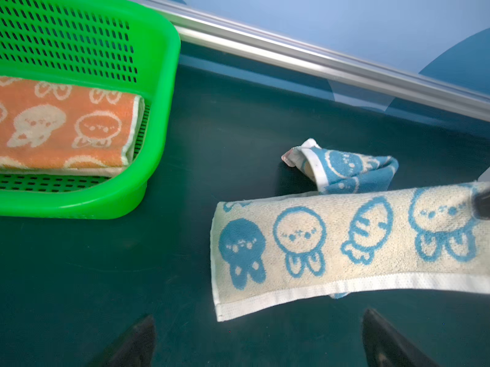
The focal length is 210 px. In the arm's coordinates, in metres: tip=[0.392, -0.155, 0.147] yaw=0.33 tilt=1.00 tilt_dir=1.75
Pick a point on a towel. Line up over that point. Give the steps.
Towel: at (293, 247)
Where the gripper would land: (229, 315)
Offset right in the image ~ 0.050 m
Offset up in the image ~ 0.048 m
Image right, in the arm's axes = (cos(yaw), sin(yaw)) = (cos(0.33), sin(0.33)) = (0.946, 0.324)
Image up, in the arm's axes = (-sin(yaw), cos(yaw)) = (-0.324, 0.946)
Move = offset right * image right + offset up * image up = 0.050 * (0.946, 0.324) + 0.048 * (-0.324, 0.946) = (0.032, 0.062) m
New position = tip + move = (0.392, -0.155) + (0.032, 0.062) = (0.424, -0.093) m
Length of the move = sqrt(0.032**2 + 0.062**2) = 0.070 m
Lined up already (within 0.02 m)? 0.070 >= 0.02, so no
